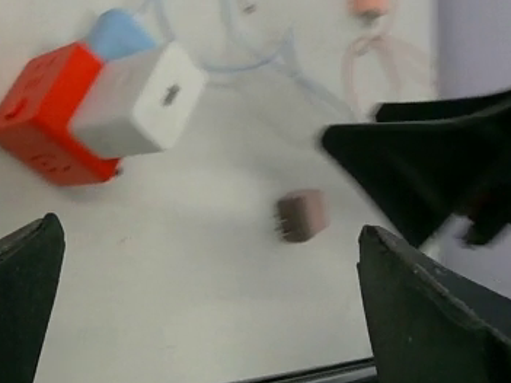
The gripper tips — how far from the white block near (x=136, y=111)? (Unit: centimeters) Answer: about 13.8 centimeters
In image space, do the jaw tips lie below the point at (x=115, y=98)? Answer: yes
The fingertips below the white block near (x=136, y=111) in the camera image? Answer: yes
